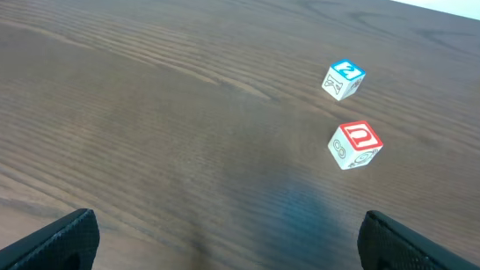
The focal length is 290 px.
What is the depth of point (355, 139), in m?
0.248
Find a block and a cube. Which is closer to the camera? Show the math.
Block: pixel (356, 144), depth ≈ 24.5 cm
Cube: pixel (345, 75), depth ≈ 30.7 cm
Depths: 24.5 < 30.7
Closer to the camera: block
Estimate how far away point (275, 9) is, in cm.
45.3
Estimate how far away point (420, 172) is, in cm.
27.0
